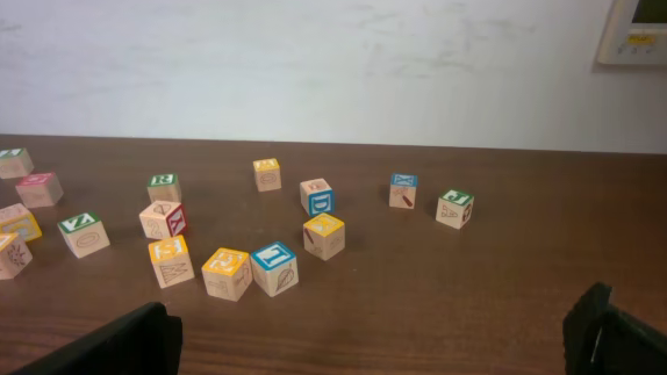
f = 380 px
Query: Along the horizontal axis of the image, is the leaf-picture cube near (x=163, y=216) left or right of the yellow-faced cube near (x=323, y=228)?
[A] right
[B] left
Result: [B] left
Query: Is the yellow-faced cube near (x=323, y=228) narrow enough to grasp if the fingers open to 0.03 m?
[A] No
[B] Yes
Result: [A] No
